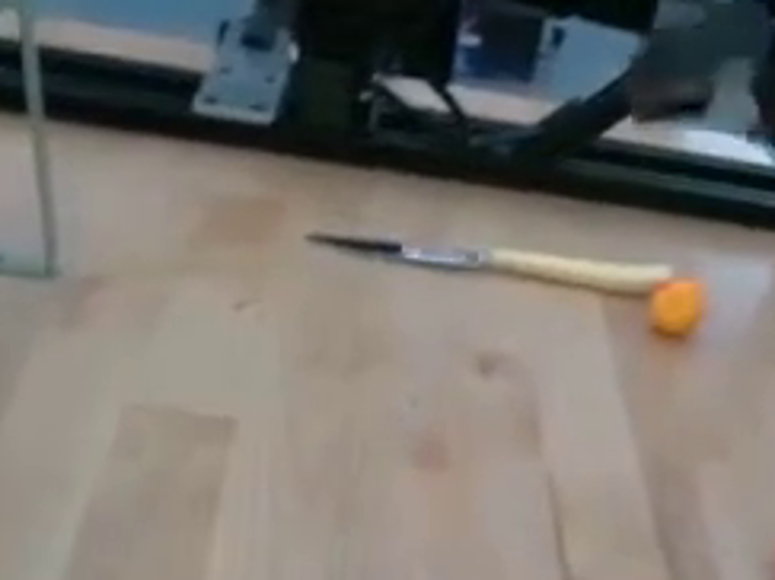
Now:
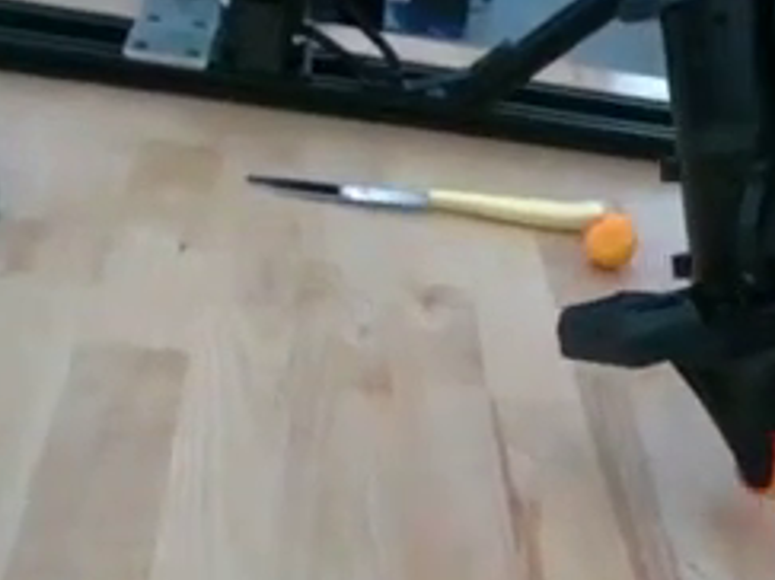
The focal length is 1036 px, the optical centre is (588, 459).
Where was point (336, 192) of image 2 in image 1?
[397, 252]
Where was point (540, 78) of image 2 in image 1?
[609, 135]
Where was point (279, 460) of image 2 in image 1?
[324, 537]
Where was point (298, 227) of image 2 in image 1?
[356, 288]
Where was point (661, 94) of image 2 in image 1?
[733, 152]
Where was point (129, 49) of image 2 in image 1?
[197, 103]
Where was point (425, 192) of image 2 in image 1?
[487, 253]
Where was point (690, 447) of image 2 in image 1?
[755, 530]
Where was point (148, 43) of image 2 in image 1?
[217, 97]
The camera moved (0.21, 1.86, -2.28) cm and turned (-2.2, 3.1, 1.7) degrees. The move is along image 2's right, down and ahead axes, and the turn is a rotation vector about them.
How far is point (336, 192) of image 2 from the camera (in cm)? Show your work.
Same point in image 1: (397, 252)
Lens distortion: small
Corrected for the turn = (397, 252) rotated by (2.2, -3.1, -1.7) degrees = (330, 214)
Parallax in y = 214 - 192 = 22 px
Pixels from centre = 214 - 459 = -245 px
Depth = (focal length · move down - pixels from centre · move ahead) / parallax = (1036 · 1.86 - (-245) · (-2.28)) / 22 = (1926.96 - 558.6) / 22 = 1368.36 / 22 = 62.2 cm
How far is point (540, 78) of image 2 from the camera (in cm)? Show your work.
Same point in image 1: (609, 135)
Lens distortion: small
Corrected for the turn = (609, 135) rotated by (2.2, -3.1, -1.7) degrees = (542, 91)
Parallax in y = 91 - 78 = 13 px
Pixels from centre = 91 - 459 = -368 px
Depth = (focal length · move down - pixels from centre · move ahead) / parallax = (1036 · 1.86 - (-368) · (-2.28)) / 13 = (1926.96 - 839.04) / 13 = 1087.92 / 13 = 83.7 cm
